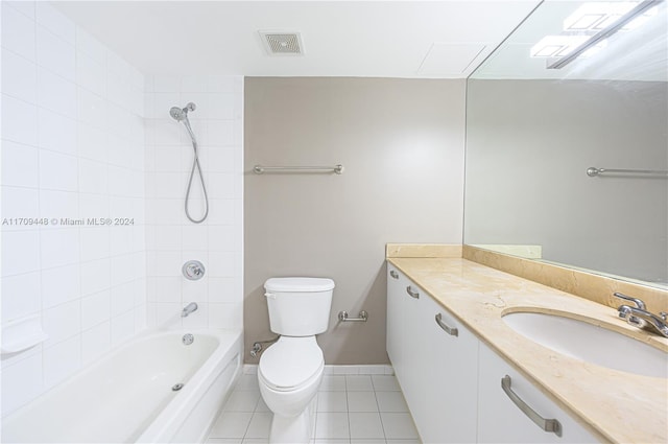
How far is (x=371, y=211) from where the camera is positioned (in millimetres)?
1949

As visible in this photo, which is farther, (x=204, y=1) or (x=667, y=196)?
(x=204, y=1)

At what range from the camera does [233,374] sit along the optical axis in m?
1.82

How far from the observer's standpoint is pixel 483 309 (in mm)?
916

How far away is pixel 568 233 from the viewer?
4.17 ft

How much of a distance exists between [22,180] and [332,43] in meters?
1.54

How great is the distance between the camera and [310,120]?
193 cm

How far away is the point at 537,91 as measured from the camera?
1.47 meters

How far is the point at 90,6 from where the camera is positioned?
4.26 feet

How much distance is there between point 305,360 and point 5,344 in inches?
46.6

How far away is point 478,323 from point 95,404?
186 centimetres

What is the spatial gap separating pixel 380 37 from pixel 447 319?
4.56 ft

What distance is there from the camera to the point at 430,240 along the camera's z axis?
1.97 meters

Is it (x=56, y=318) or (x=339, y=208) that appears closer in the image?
(x=56, y=318)

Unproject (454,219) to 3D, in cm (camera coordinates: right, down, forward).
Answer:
(83, -1, 197)

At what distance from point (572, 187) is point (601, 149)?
18 cm

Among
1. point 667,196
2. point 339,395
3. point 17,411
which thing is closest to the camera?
point 667,196

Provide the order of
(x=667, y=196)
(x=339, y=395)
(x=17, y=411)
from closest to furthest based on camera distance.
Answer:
(x=667, y=196), (x=17, y=411), (x=339, y=395)

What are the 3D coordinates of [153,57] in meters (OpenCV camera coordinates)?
(-1.08, -0.98, 1.71)

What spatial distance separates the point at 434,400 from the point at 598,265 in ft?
2.66

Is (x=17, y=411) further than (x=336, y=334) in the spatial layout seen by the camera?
No

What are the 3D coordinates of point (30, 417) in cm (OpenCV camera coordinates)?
(-123, 79, 116)

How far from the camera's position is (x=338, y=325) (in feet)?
6.48
